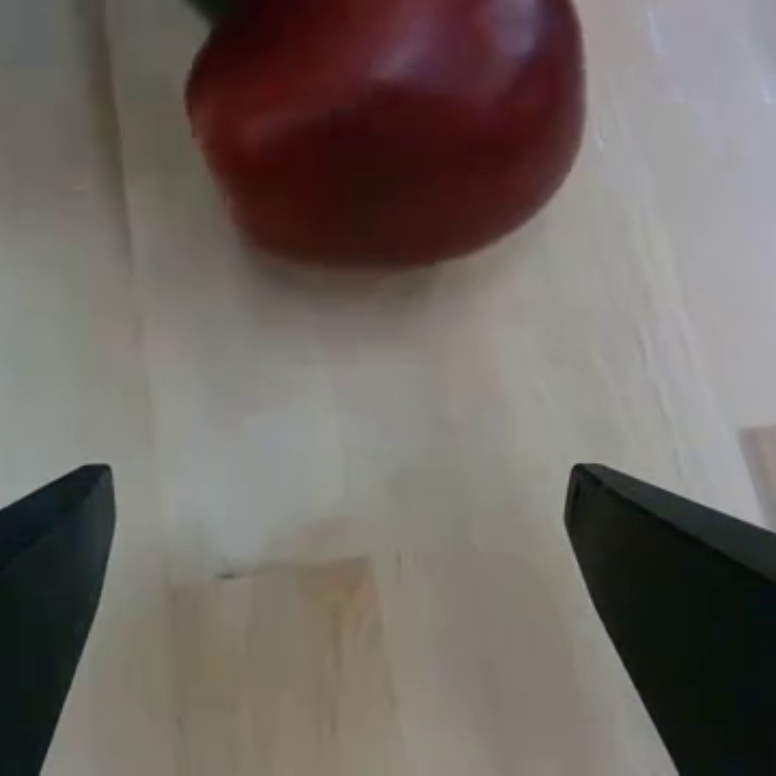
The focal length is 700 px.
Input: How much up-down offset separates the dark red apple from the TCP's approach line in the tool frame?
A: down 0.058 m
B: up 0.058 m
Output: B: up 0.058 m
Input: how far in front of the tool tip is the dark red apple, along the approach
A: 0.047 m
B: 0.025 m
C: 0.164 m
D: 0.088 m
Output: A: 0.047 m
